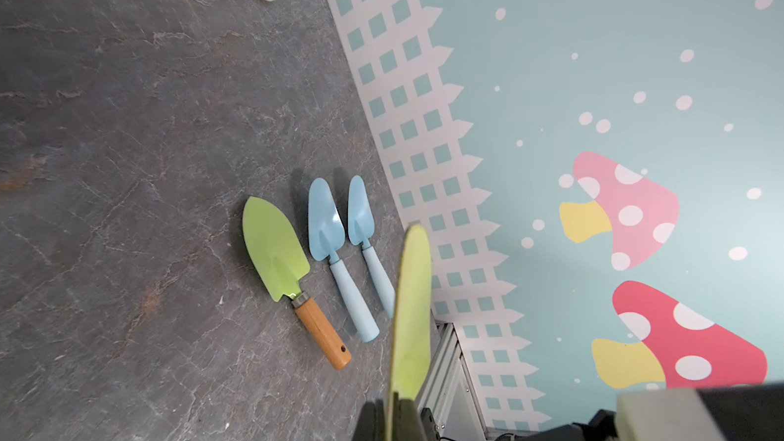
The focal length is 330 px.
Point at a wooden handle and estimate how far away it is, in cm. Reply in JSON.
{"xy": [309, 313], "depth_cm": 34.9}
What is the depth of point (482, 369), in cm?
75.1
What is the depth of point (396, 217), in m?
0.62
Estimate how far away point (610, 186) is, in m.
0.53
